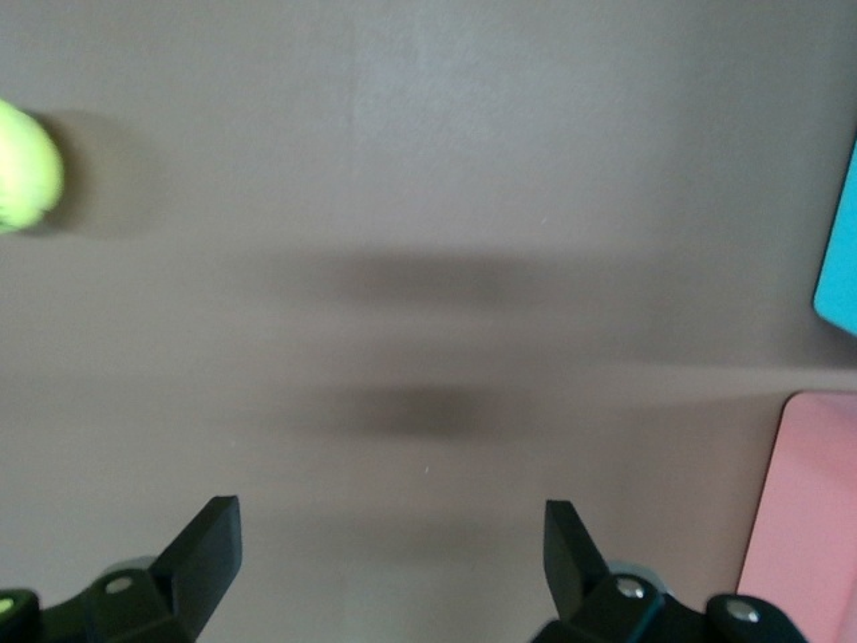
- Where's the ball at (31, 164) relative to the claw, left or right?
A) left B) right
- A
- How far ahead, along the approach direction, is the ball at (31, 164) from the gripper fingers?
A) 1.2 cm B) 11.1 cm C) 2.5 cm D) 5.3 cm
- B
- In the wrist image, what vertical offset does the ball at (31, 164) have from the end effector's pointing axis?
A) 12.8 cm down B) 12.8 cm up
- B
